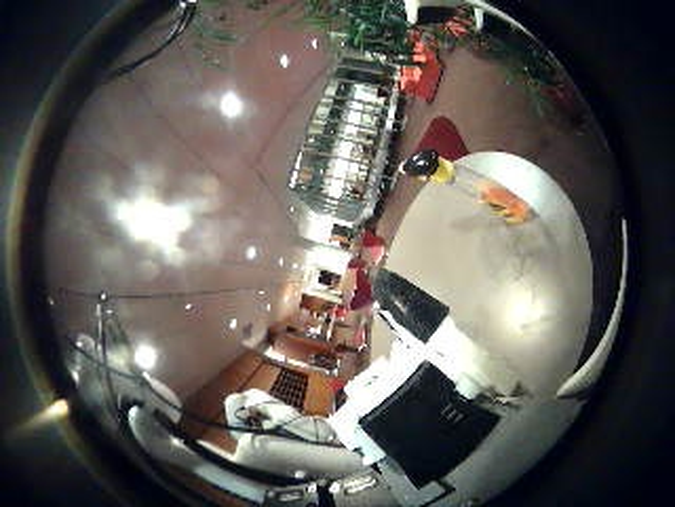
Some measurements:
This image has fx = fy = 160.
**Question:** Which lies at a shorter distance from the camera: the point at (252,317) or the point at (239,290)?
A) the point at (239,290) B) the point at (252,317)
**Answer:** A

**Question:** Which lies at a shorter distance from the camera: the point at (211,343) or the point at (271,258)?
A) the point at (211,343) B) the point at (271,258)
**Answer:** A

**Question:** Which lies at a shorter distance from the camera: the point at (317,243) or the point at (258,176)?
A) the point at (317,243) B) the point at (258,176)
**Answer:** B

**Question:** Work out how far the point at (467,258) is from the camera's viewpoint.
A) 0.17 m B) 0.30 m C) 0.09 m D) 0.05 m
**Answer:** B

